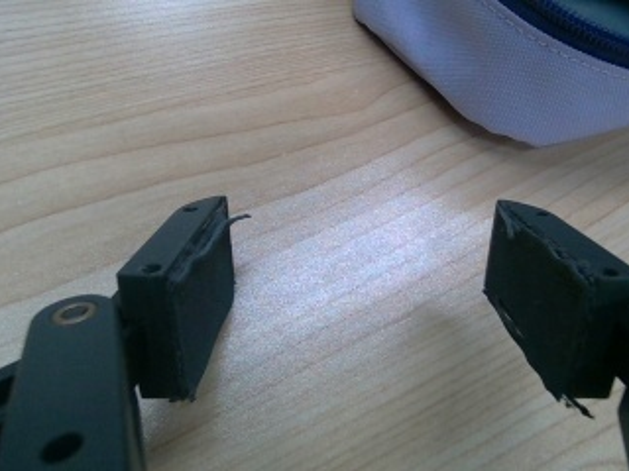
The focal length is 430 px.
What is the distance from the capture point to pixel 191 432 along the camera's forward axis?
0.091 m

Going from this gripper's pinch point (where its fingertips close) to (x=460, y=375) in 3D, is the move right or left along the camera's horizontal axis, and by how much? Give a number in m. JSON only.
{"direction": "right", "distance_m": 0.027}

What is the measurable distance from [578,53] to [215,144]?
0.104 m

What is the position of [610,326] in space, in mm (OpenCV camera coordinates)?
(49, 15, 67)

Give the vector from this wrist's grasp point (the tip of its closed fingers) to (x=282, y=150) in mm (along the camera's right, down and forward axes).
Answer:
(-19, -21, 23)

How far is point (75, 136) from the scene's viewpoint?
121 mm

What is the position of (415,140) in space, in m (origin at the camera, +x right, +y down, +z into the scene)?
(0.034, -0.032, 0.141)

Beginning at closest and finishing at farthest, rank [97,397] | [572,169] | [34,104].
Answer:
[97,397] < [34,104] < [572,169]

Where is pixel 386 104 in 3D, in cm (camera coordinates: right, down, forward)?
(2.5, -4.5, 14.6)

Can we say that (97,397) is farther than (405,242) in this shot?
No

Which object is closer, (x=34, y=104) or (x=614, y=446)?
(x=614, y=446)

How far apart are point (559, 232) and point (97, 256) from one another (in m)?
0.103

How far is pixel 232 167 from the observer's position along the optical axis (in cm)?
12.4

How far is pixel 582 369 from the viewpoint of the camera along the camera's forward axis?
0.231ft

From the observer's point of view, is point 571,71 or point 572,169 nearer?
point 571,71

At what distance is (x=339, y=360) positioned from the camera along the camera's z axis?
103mm

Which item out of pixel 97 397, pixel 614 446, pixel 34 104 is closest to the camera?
pixel 97 397

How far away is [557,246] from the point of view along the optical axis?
0.075m

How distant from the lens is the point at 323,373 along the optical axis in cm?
10.1

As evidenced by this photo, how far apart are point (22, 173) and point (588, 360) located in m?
0.135

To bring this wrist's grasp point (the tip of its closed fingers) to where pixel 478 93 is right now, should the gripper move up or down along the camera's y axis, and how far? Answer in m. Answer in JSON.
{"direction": "up", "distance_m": 0.041}

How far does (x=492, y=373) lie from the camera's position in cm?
10.6

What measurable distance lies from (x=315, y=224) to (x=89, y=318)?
0.066 meters

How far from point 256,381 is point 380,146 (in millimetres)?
81

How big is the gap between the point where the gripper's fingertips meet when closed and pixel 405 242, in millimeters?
22

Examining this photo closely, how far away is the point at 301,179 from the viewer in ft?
0.413

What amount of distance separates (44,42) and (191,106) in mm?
51
